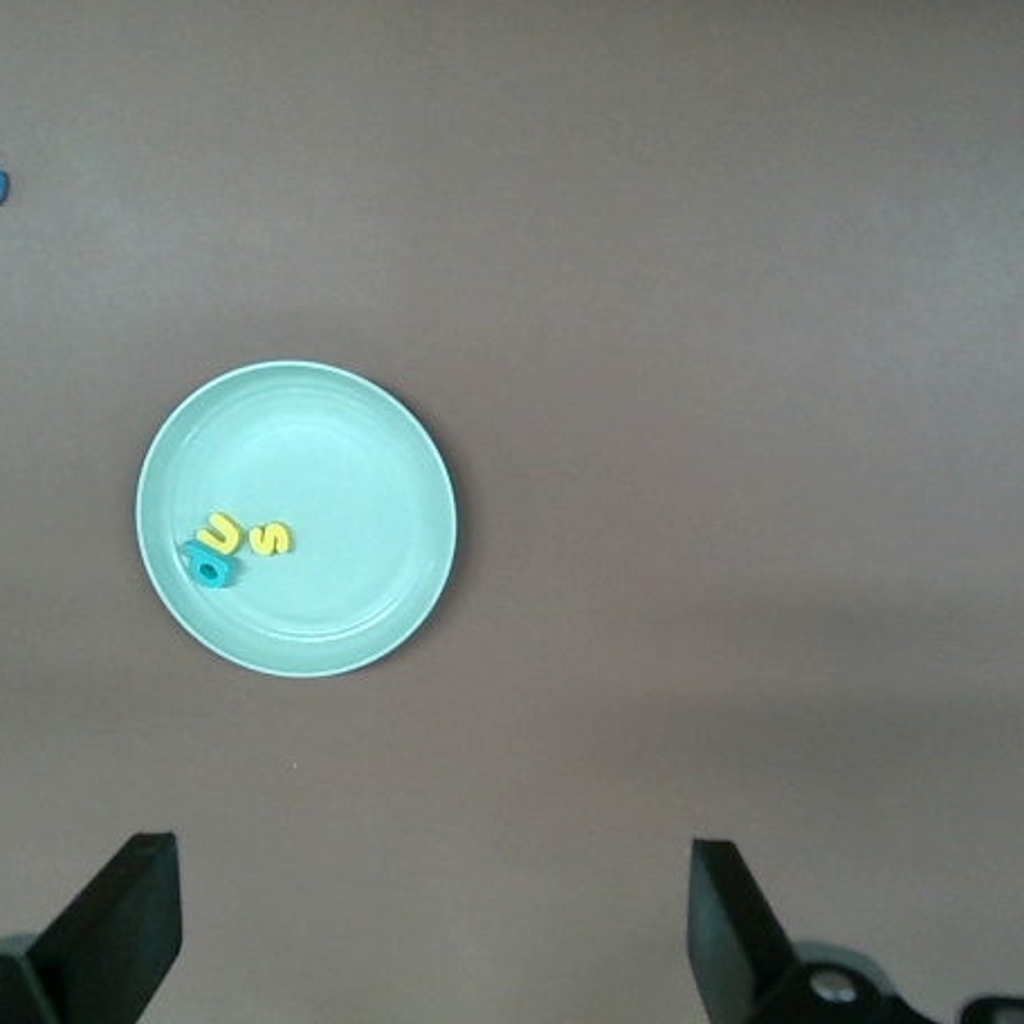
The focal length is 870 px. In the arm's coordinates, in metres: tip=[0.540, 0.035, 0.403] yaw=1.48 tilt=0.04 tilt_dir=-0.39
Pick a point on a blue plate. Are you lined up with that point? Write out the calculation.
Blue plate: at (297, 443)
Going straight down, the gripper lands at: (484, 539)
Error right in the image ≈ -0.117 m
Error up in the image ≈ 0.065 m
Image right, in the arm's axes = (cos(yaw), sin(yaw)) = (cos(1.48), sin(1.48)) = (0.091, 0.996)
Image up, in the arm's axes = (-sin(yaw), cos(yaw)) = (-0.996, 0.091)
Move = error right · image right + error up · image up = -0.117 · (0.091, 0.996) + 0.065 · (-0.996, 0.091) = (-0.075, -0.111) m
Goal = tip + move = (0.540, 0.035) + (-0.075, -0.111) = (0.465, -0.076) m
Distance to move = √((-0.075)² + (-0.111)²) = 0.134 m
Lined up (within 0.02 m)? 0.134 ≥ 0.02, so no
